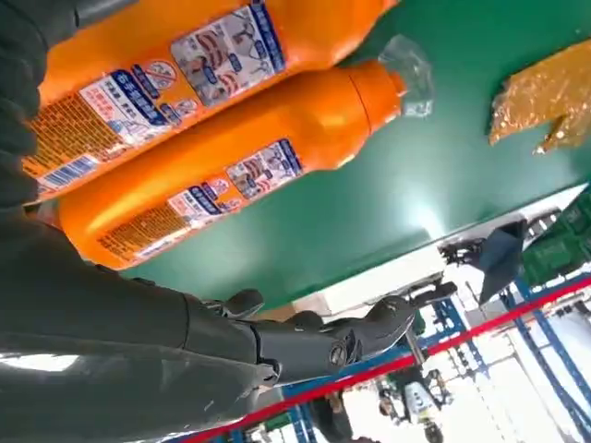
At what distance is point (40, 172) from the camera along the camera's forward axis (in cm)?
21.4

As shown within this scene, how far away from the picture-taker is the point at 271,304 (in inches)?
31.14

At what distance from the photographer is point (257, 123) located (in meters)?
0.282

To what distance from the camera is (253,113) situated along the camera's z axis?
0.281 m

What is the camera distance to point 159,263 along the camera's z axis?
1.611 ft

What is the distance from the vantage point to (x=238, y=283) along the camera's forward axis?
63.6 centimetres

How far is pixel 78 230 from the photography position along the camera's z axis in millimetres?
288

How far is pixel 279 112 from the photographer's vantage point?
0.925ft

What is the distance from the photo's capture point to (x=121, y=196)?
0.282m
